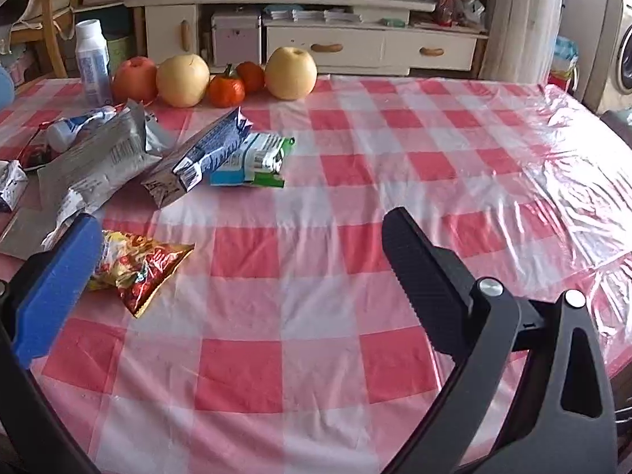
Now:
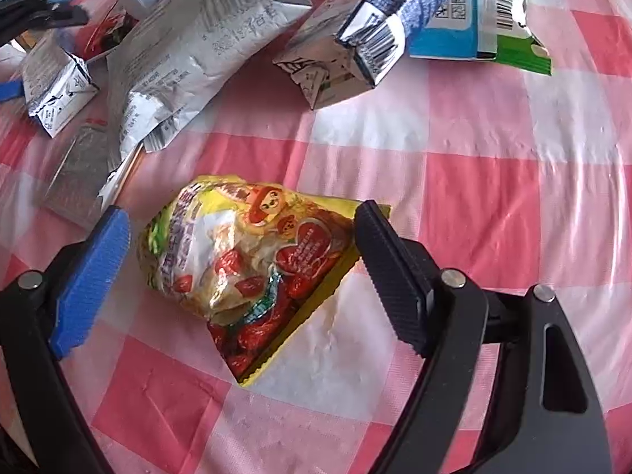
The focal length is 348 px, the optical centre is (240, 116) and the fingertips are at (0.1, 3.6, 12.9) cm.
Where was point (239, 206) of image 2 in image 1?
[127, 239]
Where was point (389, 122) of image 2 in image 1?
[197, 214]
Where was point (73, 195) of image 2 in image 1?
[19, 245]
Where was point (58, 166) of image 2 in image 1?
[3, 230]
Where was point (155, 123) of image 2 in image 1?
[75, 210]
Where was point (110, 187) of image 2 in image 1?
[48, 240]
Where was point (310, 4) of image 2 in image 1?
[161, 156]
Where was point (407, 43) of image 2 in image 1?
[205, 176]
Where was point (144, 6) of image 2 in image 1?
[65, 144]
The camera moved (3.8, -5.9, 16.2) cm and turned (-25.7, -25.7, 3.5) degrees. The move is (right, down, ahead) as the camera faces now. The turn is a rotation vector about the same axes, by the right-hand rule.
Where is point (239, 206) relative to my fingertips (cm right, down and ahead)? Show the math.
Match in image 1: (127, 239)
Lens distortion: too large to triangulate
Depth by eye ≈ 12.5 cm
Right of the camera = (x - centre x) · depth / focal length = (239 - 240) · 12.5 / 348 = 0.0 cm
Down from the camera = (y - centre y) · depth / focal length = (206 - 116) · 12.5 / 348 = 3.2 cm
From the fingertips = (right, down, depth) - fingertips = (0.0, 3.2, 12.5) - (0.1, 3.6, 12.9) = (-0.1, -0.4, -0.4) cm
Would closing now pinch that exact spot? yes
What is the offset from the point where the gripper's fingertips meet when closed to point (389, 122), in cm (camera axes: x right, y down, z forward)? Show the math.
Match in image 1: (197, 214)
Lens distortion: too large to triangulate
Depth by eye ≈ 15.2 cm
Right of the camera ≈ 7.0 cm
Down from the camera ≈ 0.3 cm
From the fingertips = (right, down, depth) - fingertips = (7.0, 0.3, 15.2) - (0.1, 3.6, 12.9) = (6.9, -3.3, 2.3) cm
Would closing now pinch that exact spot? no
